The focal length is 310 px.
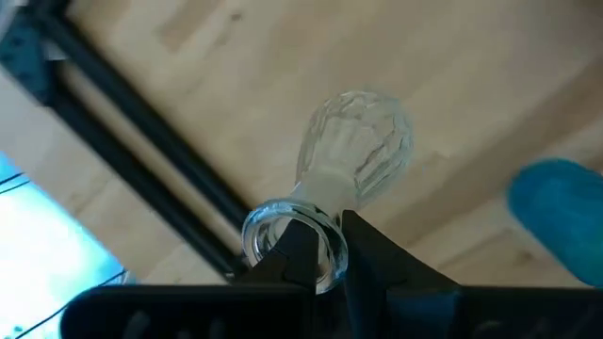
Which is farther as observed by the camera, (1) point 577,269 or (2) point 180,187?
(2) point 180,187

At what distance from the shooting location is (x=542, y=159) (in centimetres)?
25.2

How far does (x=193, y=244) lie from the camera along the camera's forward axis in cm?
32.1

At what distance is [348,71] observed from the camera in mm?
253

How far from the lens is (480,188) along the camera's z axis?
26.9 cm

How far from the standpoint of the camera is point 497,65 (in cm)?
23.4

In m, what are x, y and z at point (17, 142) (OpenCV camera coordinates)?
(-0.314, -0.033, 0.331)

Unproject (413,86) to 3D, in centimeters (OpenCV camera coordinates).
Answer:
(9.0, -7.1, 24.9)

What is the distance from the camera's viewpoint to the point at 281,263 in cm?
6.7

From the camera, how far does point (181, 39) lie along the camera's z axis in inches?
10.46

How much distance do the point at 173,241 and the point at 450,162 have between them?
0.970 feet

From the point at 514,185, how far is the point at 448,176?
0.180ft

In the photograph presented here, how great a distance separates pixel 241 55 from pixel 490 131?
219 millimetres

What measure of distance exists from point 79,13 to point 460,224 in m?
0.398

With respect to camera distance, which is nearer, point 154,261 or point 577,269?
point 577,269

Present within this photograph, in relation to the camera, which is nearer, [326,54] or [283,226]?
[283,226]

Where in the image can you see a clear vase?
(353, 151)

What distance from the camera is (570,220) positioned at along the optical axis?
19.3 cm
